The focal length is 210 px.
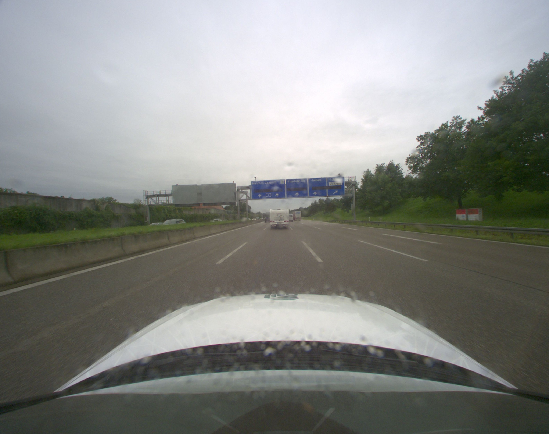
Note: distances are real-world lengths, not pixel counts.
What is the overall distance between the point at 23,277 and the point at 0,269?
45cm

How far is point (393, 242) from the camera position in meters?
11.6

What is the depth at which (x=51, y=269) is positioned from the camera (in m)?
5.84

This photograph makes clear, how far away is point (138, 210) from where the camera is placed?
5298 centimetres

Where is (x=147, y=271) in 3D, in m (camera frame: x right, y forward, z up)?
(-3.78, 5.92, -1.59)

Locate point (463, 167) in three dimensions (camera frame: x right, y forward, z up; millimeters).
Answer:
(20517, 22704, 5274)

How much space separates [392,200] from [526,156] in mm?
31611

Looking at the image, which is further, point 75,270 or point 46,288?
point 75,270

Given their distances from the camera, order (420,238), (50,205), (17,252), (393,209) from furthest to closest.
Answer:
(393,209) > (50,205) > (420,238) > (17,252)

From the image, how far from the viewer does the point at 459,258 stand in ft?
23.5

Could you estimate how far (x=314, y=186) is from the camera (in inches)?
1607

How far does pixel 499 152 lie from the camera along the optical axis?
61.5ft

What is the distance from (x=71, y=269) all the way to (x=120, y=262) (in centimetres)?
122

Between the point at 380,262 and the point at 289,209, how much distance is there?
18.9m

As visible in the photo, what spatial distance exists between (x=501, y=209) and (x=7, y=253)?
3728 cm

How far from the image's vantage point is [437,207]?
35.3 metres

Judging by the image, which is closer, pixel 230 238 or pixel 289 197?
pixel 230 238

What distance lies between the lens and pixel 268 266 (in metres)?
6.41

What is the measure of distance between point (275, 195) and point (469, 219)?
94.6 feet

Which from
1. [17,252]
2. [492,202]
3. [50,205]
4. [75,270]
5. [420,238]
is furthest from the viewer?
[50,205]

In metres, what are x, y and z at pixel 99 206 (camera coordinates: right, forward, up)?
(-35.37, 40.49, 1.82)

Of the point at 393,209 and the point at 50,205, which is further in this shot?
the point at 393,209

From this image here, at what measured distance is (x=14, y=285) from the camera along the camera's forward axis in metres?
4.87
